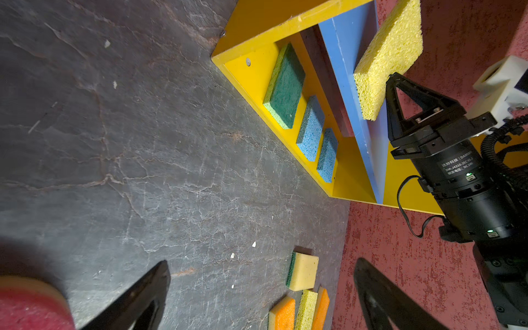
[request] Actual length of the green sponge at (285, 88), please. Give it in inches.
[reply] 4.7 in
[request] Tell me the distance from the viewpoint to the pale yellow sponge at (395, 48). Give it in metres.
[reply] 0.221 m
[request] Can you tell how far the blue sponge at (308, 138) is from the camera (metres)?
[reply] 0.395 m
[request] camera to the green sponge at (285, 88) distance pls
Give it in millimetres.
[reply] 302 mm
